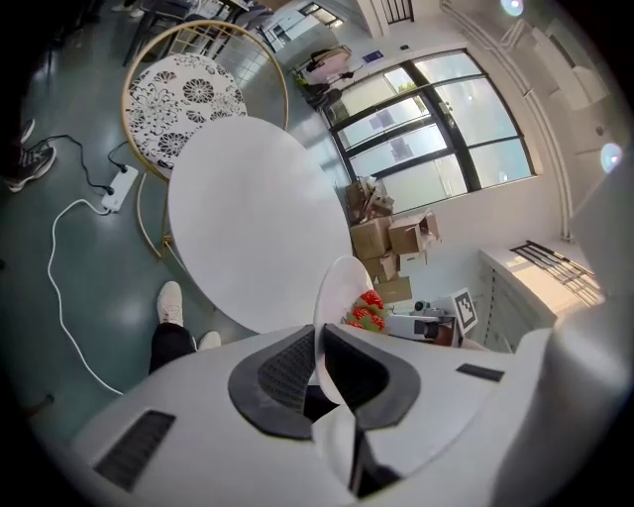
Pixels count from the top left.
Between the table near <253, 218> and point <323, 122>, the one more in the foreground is the table near <253, 218>.
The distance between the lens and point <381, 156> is 9.6 feet.
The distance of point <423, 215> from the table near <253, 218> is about 9.6 feet.
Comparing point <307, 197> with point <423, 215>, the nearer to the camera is point <307, 197>.
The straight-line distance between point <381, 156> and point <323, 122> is 5.5 feet.
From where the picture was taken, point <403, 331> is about 0.6 feet away.
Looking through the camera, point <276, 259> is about 0.8 feet away.
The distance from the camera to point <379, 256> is 7.7 feet.
